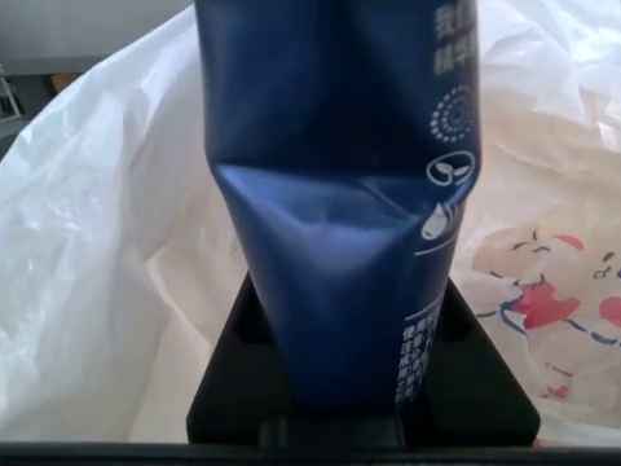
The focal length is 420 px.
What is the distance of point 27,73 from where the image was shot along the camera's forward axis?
435 mm

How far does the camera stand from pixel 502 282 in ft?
0.722

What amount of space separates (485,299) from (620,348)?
0.061m

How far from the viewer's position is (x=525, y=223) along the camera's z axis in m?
0.213

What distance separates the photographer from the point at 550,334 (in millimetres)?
207

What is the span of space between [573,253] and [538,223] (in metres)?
0.021

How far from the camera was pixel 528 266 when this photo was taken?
0.708 feet

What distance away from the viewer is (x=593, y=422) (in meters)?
0.172

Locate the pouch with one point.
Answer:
(340, 194)

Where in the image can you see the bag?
(65, 259)

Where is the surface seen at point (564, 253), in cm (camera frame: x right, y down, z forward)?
(12.5, 1.0, 20.9)

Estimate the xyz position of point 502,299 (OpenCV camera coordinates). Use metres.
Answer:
(0.098, 0.034, 0.217)

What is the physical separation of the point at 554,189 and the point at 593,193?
1.6cm

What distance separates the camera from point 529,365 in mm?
197

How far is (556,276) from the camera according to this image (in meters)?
0.212

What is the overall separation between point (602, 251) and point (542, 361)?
0.197 ft
